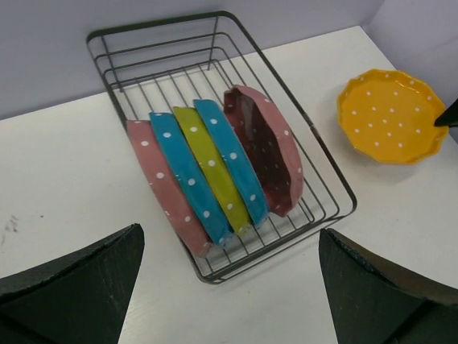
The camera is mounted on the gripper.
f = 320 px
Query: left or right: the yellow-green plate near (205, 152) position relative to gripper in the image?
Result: left
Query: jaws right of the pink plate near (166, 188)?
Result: Yes.
